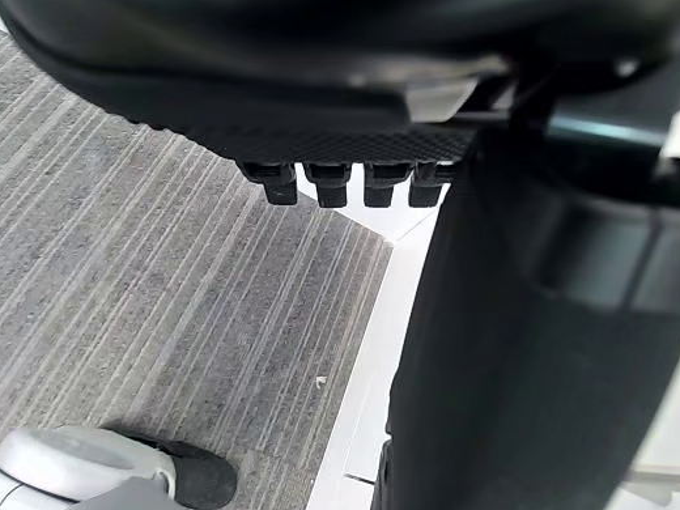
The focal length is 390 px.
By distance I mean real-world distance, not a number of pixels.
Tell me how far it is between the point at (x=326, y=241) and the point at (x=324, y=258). Straight line: 3.4 centimeters.
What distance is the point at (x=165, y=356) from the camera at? The point at (x=165, y=356) sits about 56.9 centimeters away.
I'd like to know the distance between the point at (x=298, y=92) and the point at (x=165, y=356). That's roughly 59.8 centimeters.
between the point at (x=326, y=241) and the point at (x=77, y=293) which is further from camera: The point at (x=326, y=241) is farther.
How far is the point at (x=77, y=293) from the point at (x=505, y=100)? Looks like 64.1 centimeters.
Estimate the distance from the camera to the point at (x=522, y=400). Around 4.9 centimeters.
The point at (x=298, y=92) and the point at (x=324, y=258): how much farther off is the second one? The point at (x=324, y=258) is 66.4 centimeters farther back.
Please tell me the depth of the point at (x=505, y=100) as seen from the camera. The depth is 5.3 centimeters.
